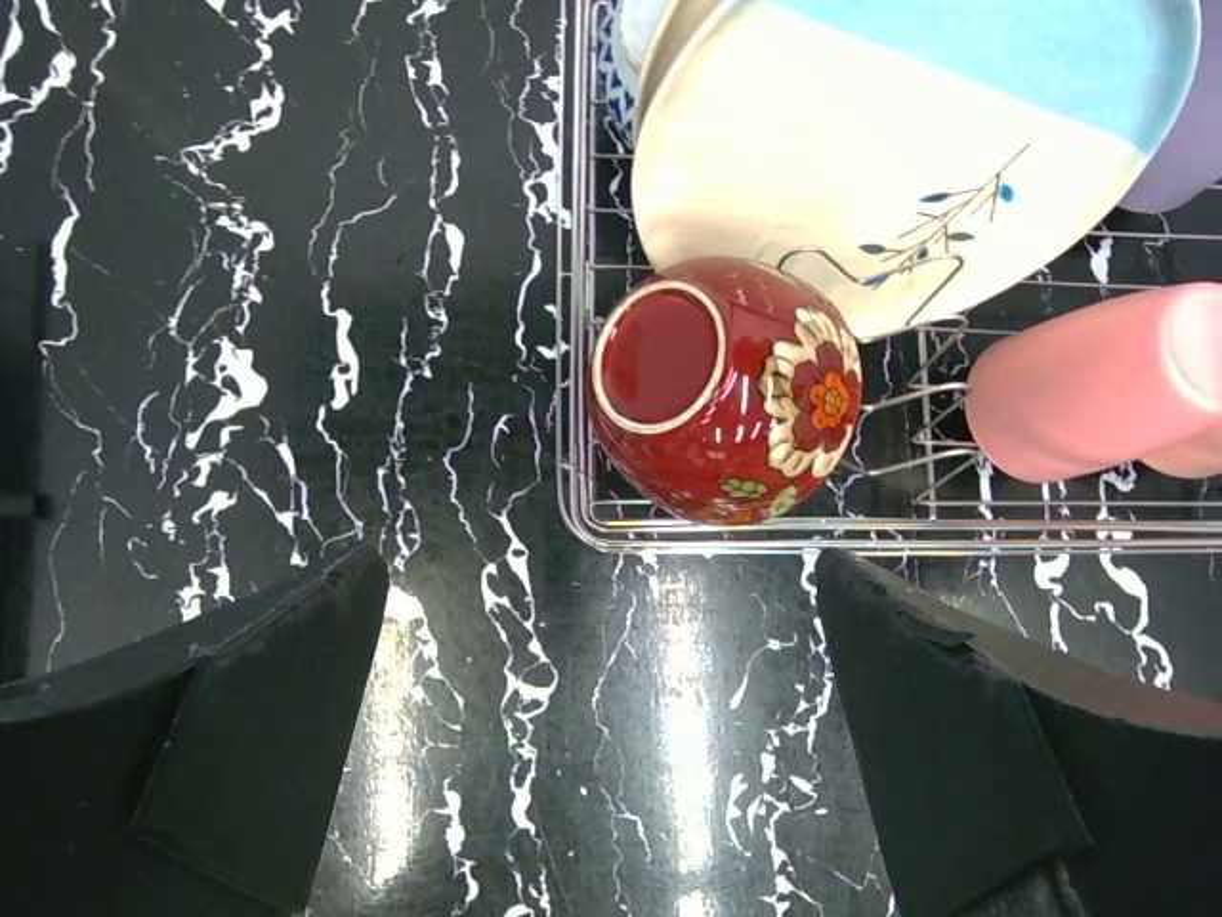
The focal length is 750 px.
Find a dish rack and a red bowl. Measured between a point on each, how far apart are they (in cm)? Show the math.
Dish rack: at (913, 488), depth ≈ 39.9 cm
Red bowl: at (728, 367), depth ≈ 26.2 cm
Offset across the image ≈ 13.0 cm
Depth offset = 39.9 − 26.2 = 13.7 cm
Total distance = √(offset across the image² + depth offset²) = √(13.0² + 13.7²) = 18.9 cm
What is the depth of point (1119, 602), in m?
0.402
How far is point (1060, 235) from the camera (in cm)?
33.2
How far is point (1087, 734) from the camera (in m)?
0.067
